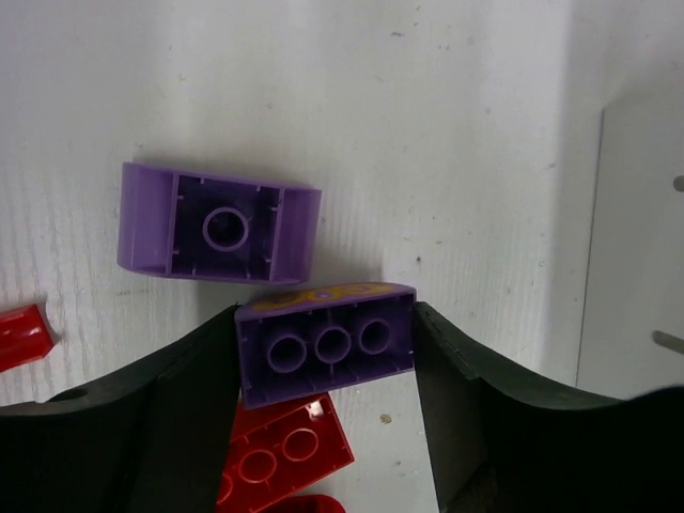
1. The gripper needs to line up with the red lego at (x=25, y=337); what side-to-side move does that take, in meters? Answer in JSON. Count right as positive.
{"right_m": -0.094}
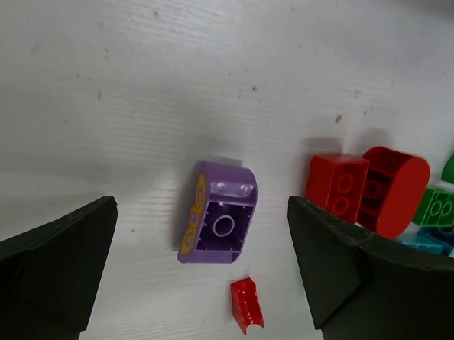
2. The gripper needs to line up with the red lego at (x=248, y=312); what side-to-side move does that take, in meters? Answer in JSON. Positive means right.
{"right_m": 0.031}
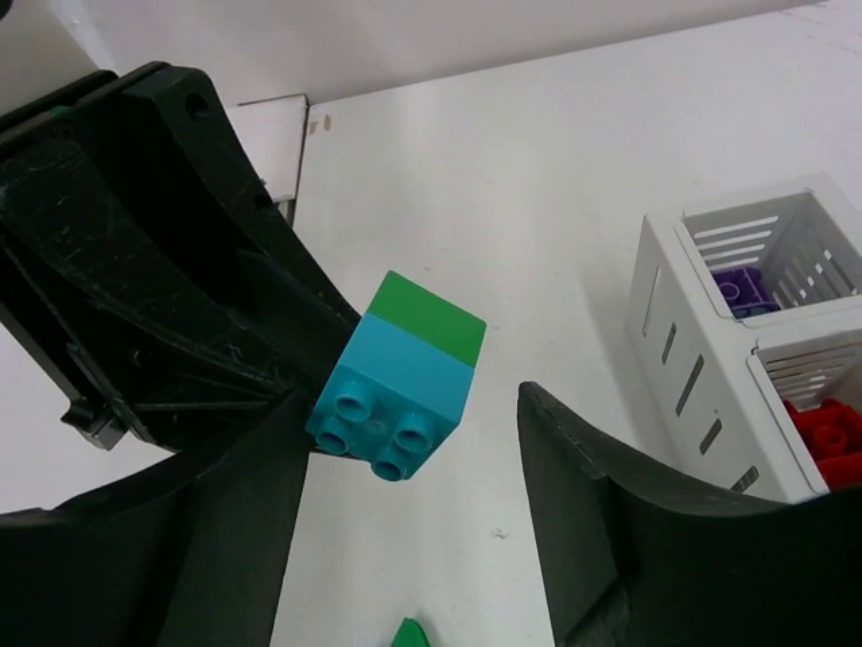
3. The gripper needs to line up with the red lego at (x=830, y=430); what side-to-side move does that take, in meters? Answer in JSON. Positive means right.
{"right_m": 0.212}
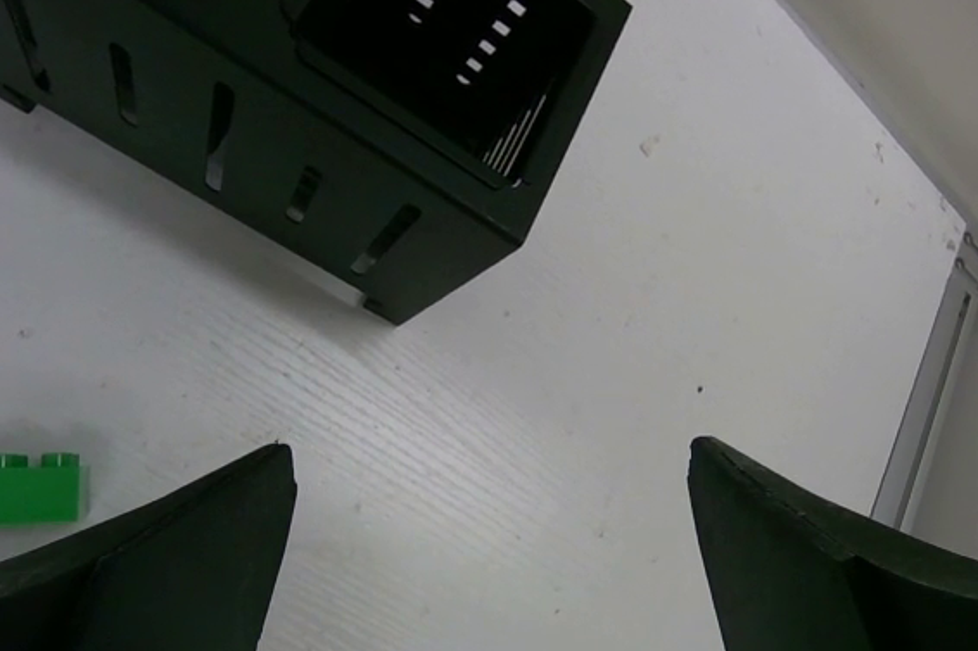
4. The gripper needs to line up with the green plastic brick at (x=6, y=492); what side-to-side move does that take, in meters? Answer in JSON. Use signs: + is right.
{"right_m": -0.162}
